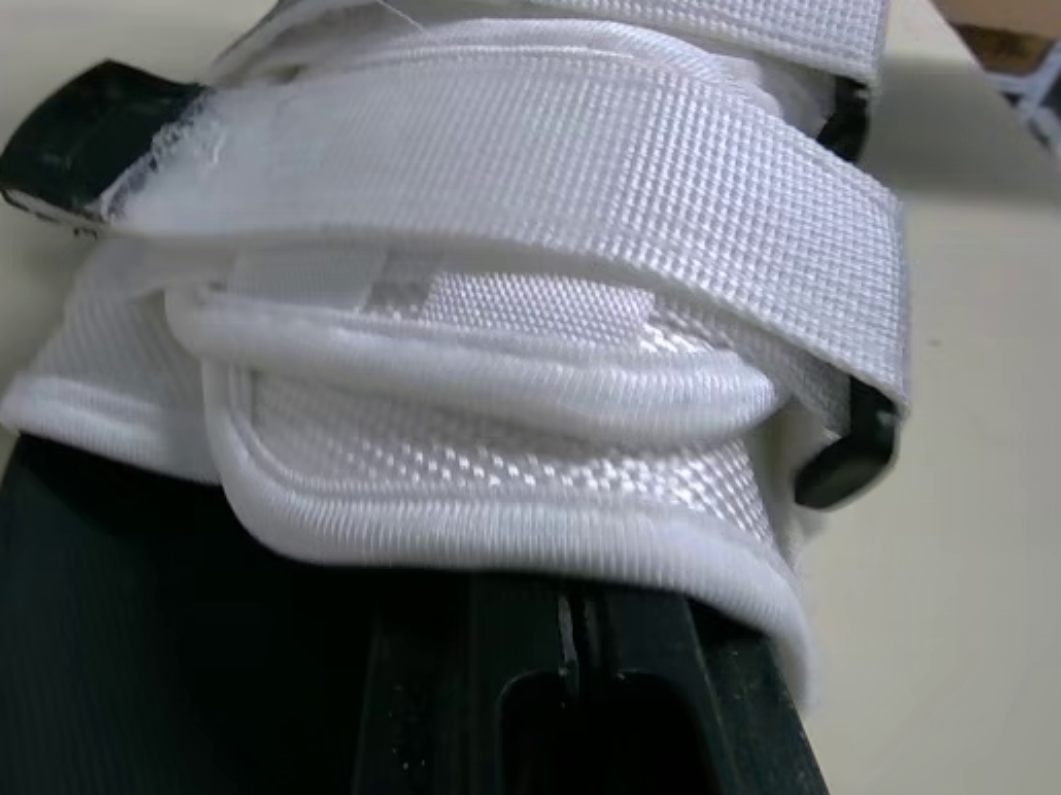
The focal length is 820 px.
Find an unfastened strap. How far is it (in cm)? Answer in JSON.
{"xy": [670, 186], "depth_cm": 7.4}
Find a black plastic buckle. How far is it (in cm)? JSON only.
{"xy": [89, 132], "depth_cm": 11.3}
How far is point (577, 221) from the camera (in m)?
0.070
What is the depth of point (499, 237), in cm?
7.0
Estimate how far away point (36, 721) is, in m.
0.086
